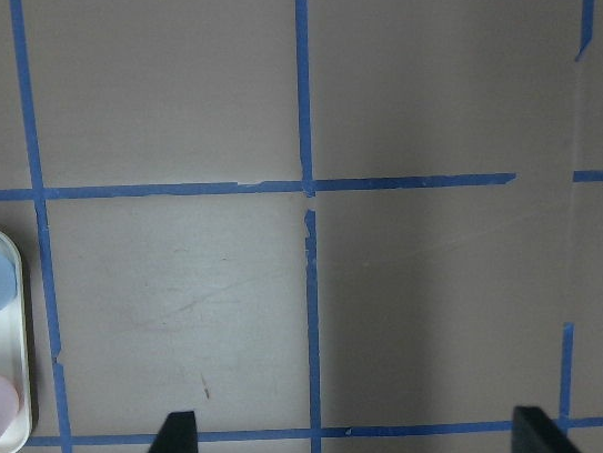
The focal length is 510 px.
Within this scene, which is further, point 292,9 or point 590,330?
point 590,330

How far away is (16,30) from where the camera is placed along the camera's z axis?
0.442m

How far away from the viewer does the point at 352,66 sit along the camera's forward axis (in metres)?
0.443

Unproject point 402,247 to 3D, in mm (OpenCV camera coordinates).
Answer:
(92, 19, 466)

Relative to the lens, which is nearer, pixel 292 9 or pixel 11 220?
pixel 292 9

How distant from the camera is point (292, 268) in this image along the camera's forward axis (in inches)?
18.51

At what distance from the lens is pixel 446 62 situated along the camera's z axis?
0.442 metres

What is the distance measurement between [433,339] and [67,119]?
1.259 ft

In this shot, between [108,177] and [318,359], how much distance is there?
0.828 feet

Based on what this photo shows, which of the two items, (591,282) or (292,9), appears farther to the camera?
(591,282)

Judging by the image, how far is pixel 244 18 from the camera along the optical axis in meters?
0.438

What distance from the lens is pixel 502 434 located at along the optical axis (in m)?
0.493

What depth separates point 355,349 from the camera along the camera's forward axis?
1.578 feet

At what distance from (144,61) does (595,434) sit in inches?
21.48

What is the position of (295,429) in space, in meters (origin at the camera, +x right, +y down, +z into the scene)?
(-0.005, 0.195, 0.493)

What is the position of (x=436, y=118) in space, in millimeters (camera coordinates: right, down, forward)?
(118, -95, 449)

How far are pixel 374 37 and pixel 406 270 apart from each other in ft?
0.677

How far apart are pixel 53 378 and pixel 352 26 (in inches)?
16.57

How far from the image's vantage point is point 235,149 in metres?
0.455

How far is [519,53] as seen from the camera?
44.0 cm

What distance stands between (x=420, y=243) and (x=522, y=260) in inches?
3.76
